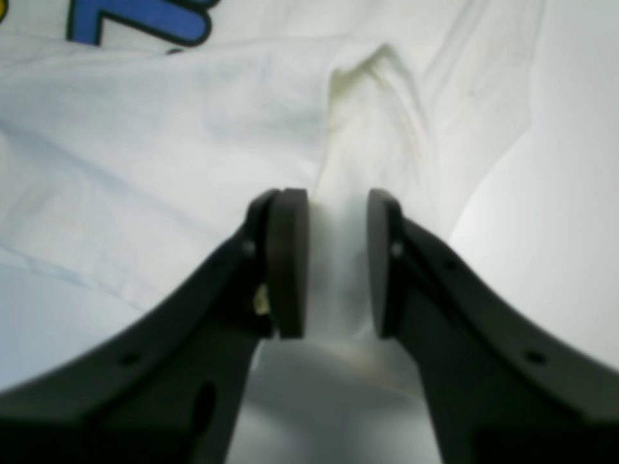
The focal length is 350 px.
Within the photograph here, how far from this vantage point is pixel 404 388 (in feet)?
0.505

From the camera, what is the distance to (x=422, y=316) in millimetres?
80

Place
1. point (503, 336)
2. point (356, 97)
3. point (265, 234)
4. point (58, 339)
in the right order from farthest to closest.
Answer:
point (58, 339) → point (356, 97) → point (265, 234) → point (503, 336)

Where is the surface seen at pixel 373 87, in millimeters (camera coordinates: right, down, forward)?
(23, -52, 127)

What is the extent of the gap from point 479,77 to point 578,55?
1.77 inches

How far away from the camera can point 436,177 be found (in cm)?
12.6

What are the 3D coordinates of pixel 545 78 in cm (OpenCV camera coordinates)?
(9.7, -6.3, 13.8)

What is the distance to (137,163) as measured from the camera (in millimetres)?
161

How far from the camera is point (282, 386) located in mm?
171

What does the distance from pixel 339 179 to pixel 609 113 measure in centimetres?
11.5

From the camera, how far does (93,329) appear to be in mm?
191

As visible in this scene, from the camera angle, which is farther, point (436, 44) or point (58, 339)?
point (58, 339)

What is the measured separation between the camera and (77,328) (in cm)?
19.3

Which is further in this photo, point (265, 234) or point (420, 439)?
point (420, 439)

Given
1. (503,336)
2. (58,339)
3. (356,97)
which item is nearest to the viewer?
(503,336)

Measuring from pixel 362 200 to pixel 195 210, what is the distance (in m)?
0.074

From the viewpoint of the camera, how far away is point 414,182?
0.419 ft

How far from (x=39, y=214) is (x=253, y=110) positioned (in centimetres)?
12.3

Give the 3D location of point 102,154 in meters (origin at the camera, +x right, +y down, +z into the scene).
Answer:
(-0.091, -0.035, 0.164)

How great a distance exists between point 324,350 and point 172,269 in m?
0.078

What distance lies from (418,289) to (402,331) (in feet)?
0.061

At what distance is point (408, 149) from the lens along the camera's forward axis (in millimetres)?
129
